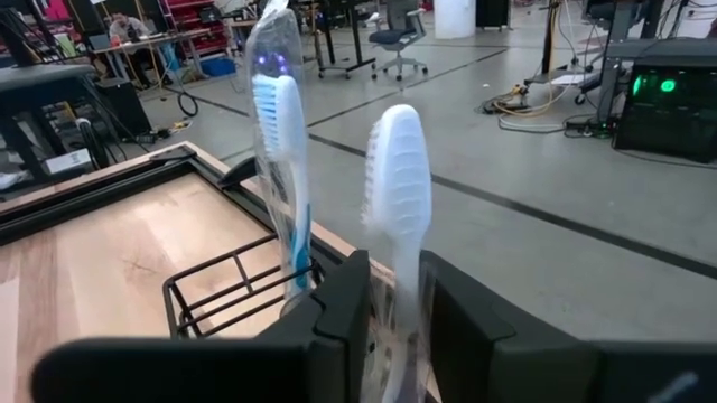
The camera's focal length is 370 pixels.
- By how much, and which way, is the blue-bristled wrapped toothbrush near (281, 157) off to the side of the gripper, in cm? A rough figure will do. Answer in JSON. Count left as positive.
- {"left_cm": 4}
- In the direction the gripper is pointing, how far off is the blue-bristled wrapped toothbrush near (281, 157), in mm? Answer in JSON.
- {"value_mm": 44}
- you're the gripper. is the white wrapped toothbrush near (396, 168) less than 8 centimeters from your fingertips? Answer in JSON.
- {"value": true}
